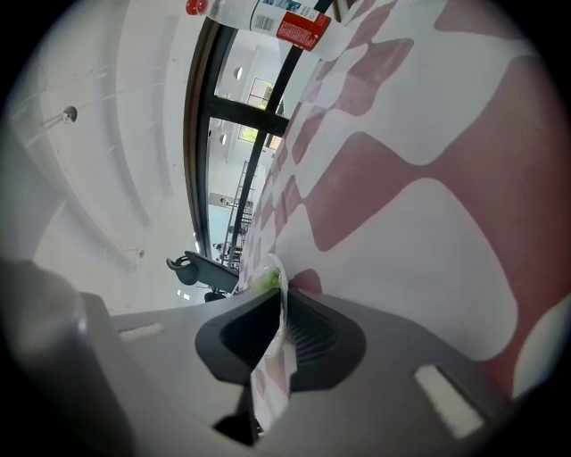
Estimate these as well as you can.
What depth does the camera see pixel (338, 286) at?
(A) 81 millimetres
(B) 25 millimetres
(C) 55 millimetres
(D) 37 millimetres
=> (A)
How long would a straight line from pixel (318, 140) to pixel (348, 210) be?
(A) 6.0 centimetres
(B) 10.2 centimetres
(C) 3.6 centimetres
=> (B)
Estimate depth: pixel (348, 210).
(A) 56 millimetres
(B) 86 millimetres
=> (B)
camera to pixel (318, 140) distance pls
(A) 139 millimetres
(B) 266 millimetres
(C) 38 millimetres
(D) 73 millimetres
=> (A)
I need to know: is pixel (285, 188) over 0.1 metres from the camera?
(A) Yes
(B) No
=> (A)
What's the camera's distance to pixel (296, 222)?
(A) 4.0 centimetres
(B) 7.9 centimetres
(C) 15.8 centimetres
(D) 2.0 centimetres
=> (C)
